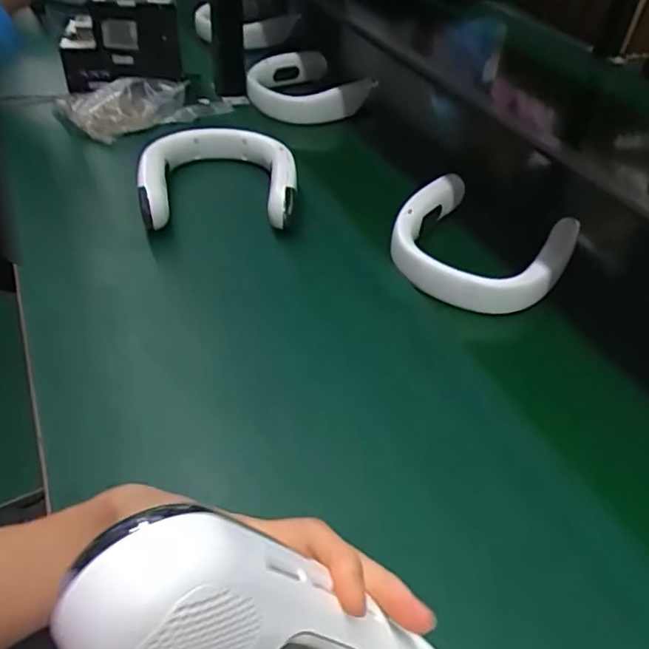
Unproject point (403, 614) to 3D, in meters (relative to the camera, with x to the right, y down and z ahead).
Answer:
(0.031, 0.115, 0.226)

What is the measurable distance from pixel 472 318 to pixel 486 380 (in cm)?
9.3

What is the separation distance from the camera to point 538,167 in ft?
3.940

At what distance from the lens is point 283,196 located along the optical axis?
2.168ft

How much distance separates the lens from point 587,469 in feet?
1.528

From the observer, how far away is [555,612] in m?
0.428

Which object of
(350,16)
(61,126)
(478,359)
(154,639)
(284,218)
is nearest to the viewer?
(154,639)

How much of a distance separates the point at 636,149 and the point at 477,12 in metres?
0.589

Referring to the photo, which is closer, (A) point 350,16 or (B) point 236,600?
(B) point 236,600

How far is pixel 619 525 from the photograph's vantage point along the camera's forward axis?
1.447ft

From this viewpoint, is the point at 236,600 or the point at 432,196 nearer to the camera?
the point at 236,600

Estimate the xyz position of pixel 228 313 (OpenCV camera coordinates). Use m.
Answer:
(-0.107, -0.013, 0.634)

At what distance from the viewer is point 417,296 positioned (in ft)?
2.067

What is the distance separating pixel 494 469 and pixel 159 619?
0.410m

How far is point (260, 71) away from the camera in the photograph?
1019 millimetres

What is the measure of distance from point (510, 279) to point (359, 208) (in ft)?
1.975

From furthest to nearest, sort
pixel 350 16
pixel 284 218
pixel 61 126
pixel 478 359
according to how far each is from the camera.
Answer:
pixel 350 16
pixel 61 126
pixel 284 218
pixel 478 359

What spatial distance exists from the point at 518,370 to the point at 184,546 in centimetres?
46.3

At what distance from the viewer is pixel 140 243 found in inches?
25.39

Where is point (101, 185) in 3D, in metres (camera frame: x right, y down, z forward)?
(-0.283, -0.176, 0.725)

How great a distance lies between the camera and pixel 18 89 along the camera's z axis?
35.14 inches

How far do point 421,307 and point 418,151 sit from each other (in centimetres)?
64.4

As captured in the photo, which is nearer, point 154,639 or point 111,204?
point 154,639
